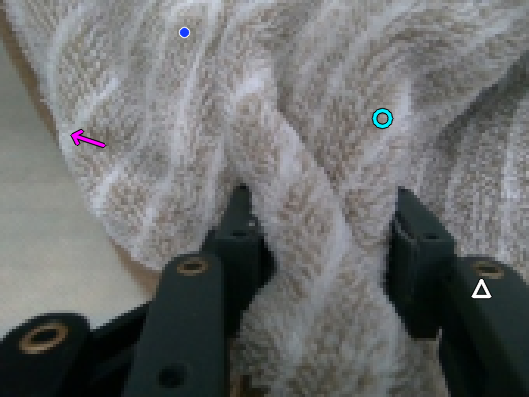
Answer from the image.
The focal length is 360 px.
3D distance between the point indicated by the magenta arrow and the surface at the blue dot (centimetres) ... 4.2
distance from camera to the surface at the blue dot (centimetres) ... 10.3
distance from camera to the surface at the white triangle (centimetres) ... 6.2
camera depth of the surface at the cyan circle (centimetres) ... 8.0
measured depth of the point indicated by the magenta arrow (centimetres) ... 10.3
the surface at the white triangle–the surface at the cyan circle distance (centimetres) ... 4.1
